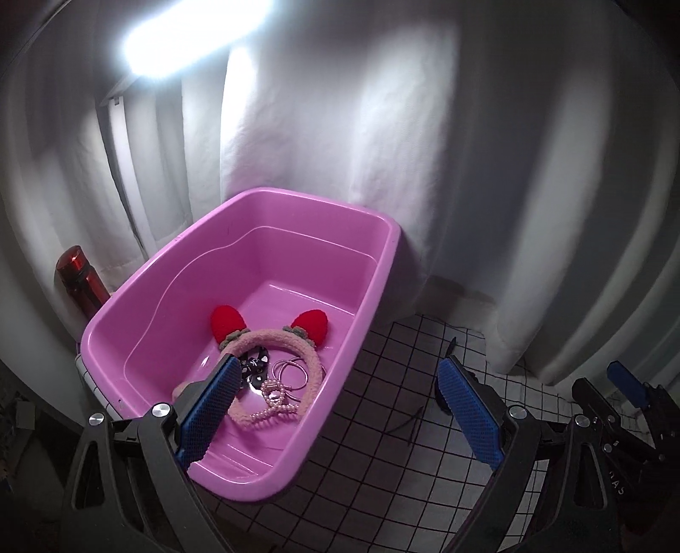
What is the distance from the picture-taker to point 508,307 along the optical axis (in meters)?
0.337

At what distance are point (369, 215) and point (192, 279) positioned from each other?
0.835 feet

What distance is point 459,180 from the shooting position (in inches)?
10.67

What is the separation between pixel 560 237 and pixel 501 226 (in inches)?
4.35

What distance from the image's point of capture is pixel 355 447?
29.9 centimetres

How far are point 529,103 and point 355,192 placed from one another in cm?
27.4

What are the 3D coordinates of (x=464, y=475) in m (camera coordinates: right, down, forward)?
(0.175, 0.267, 0.263)

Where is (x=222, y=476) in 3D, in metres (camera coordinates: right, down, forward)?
(-0.072, 0.118, 0.117)

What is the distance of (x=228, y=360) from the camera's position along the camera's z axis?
0.325ft

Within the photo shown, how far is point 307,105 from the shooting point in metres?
0.317

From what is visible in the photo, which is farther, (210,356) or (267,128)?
(210,356)

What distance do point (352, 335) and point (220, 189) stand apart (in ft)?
1.026

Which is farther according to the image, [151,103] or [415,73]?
[151,103]

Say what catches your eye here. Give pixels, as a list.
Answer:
- red bottle (80, 285)
- thin dark strand (412, 418)

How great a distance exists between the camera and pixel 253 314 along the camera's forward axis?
0.431 meters

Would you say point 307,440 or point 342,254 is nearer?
point 307,440

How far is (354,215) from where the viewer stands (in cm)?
35.2

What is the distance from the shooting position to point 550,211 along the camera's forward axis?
227 millimetres
